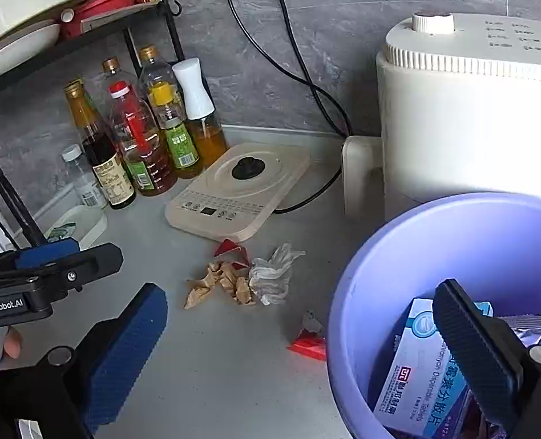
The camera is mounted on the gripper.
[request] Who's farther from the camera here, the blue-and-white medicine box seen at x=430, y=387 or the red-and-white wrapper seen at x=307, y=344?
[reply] The farther one is the red-and-white wrapper.
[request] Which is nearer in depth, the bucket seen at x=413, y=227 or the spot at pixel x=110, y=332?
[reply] The spot at pixel x=110, y=332 sits closer.
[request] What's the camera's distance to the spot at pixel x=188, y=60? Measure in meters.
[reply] 0.556 m.
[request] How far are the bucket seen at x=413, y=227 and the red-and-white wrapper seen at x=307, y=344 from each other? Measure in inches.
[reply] ~6.1 in
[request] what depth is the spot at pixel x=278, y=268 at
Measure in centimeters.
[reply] About 41.1 cm from the camera.
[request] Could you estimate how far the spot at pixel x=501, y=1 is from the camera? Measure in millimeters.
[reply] It's roughly 285 mm from the lens.
